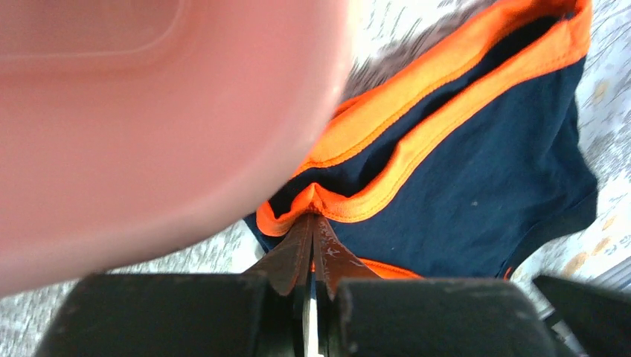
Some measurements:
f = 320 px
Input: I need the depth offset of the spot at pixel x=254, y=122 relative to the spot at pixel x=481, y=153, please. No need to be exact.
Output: -6cm.
